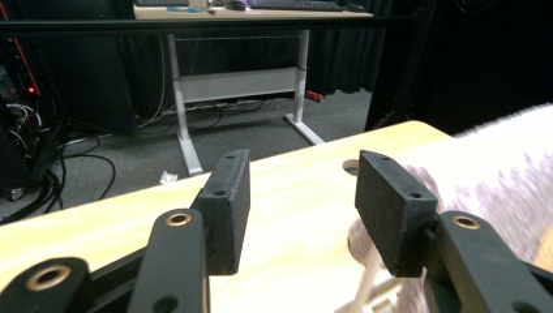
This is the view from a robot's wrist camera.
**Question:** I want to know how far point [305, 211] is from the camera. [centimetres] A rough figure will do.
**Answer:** approximately 37 centimetres

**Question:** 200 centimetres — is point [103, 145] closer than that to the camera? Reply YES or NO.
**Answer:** YES

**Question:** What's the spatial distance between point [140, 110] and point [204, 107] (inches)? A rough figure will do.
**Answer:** approximately 17 inches

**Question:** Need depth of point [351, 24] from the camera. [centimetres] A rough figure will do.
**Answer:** approximately 112 centimetres

